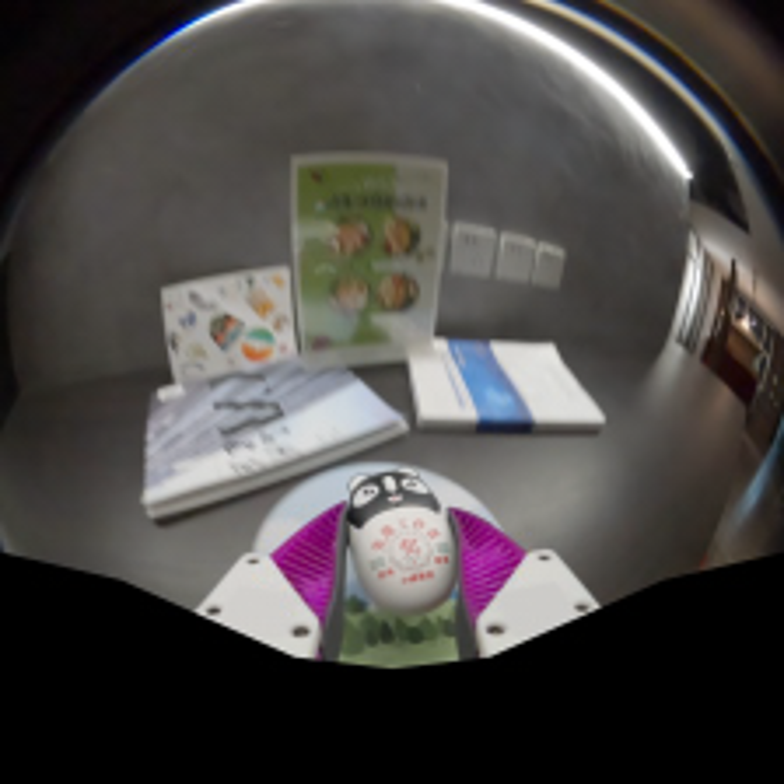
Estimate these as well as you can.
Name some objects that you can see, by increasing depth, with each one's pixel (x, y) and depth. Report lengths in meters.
- gray book: [208, 442], 0.295 m
- green sign: [369, 232], 0.379 m
- white illustrated card: [243, 320], 0.425 m
- white and blue book: [484, 386], 0.432 m
- white wall socket: [474, 246], 0.505 m
- white wall socket: [516, 260], 0.540 m
- white wall socket: [551, 264], 0.562 m

